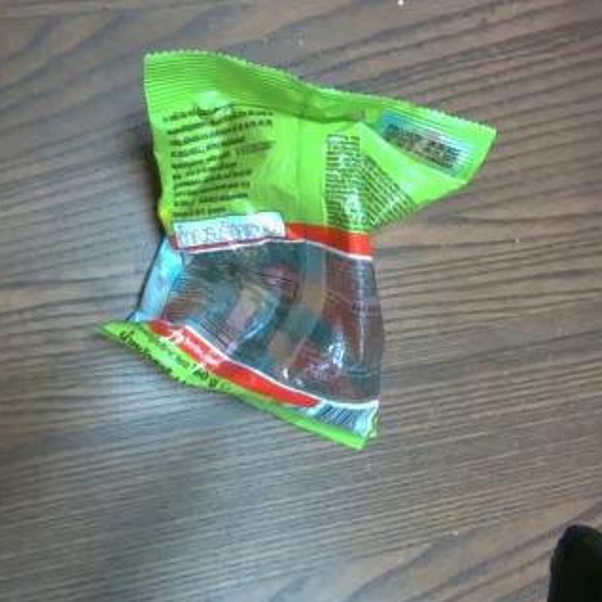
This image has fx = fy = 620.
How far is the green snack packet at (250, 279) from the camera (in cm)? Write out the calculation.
True size ≈ 12.9 cm
Endpoints: (209, 387), (324, 87)
Size in pixels = √((324 − 209)² + (387 − 87)²) = 321 px
Depth = focal length × true size / size in pixels = 620 × 12.9 / 321 = 24.9 cm
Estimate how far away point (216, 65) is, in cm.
23.3
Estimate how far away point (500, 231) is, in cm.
32.5
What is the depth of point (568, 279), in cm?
33.2
